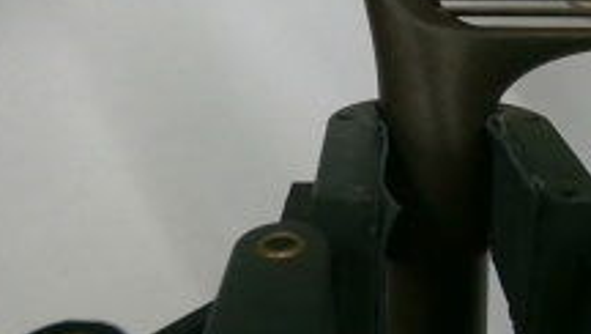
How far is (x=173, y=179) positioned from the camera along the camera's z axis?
0.761 feet

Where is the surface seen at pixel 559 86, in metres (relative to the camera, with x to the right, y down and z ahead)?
(0.106, -0.032, 0.225)

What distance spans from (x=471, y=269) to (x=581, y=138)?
0.158 metres

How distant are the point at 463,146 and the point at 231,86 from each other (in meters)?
0.173

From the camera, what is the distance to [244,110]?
0.785ft

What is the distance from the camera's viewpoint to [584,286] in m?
0.067

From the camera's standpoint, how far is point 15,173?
24.1cm

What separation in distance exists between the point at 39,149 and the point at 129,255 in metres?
0.059

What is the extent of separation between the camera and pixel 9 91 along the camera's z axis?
256 millimetres

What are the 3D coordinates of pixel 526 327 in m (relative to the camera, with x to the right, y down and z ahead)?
(0.029, 0.020, 0.072)

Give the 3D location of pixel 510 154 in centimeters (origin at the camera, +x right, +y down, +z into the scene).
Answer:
(2.8, -0.2, 7.4)

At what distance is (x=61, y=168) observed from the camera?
0.787ft

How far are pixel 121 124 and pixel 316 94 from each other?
0.251 feet

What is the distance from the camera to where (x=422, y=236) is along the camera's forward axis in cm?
8.5

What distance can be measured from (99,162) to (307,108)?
8.1cm

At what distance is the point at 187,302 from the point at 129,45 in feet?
0.363

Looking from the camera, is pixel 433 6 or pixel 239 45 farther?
pixel 239 45

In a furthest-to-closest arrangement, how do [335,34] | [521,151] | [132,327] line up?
[335,34], [132,327], [521,151]

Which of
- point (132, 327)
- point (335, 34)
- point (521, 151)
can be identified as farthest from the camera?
point (335, 34)

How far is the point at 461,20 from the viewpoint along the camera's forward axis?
7.8 cm

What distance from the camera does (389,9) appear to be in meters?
0.079

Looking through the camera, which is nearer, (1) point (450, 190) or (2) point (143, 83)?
(1) point (450, 190)
